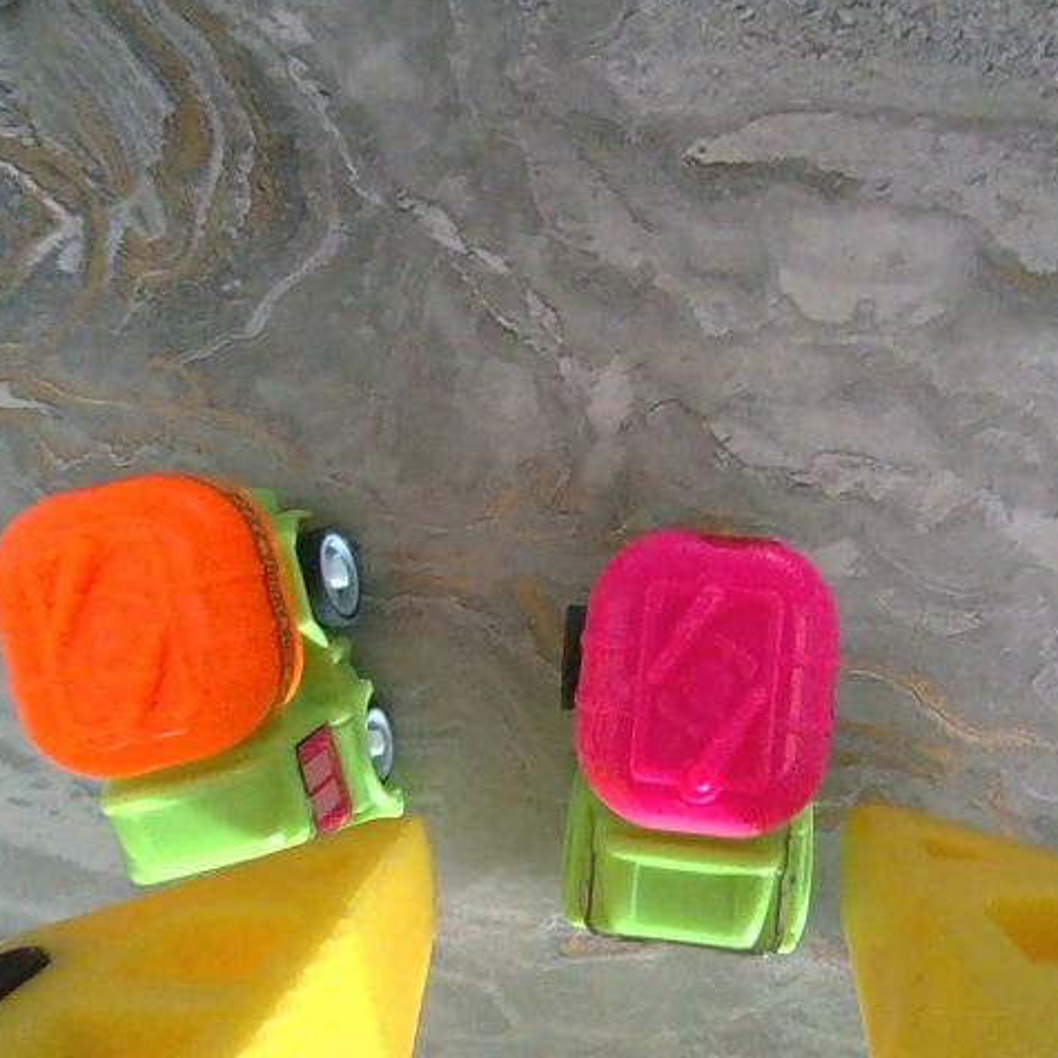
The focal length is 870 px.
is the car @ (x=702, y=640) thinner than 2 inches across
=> Yes
